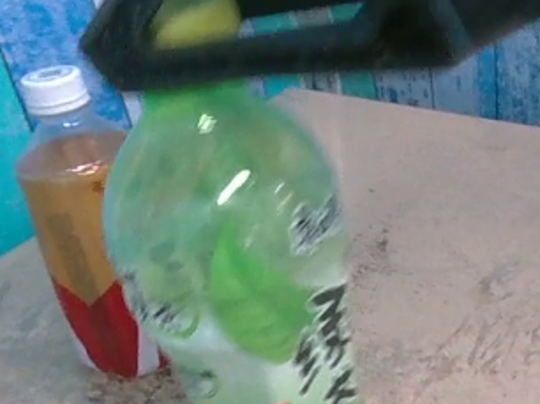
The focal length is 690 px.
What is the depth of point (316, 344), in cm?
20.8
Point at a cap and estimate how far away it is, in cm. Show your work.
Pixel: (53, 89)
Edge pixels: (24, 96), (83, 84)
Span in pixels = sqrt((83 - 24)**2 + (96 - 84)**2) = 60 px
Actual span ~ 2.9 cm
Distance = focal length * actual span / span in pixels = 690 * 2.9 / 60 = 33.4 cm
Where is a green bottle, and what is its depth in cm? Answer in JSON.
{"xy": [221, 212], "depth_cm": 17.6}
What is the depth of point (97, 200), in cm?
36.0
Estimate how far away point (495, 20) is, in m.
0.12
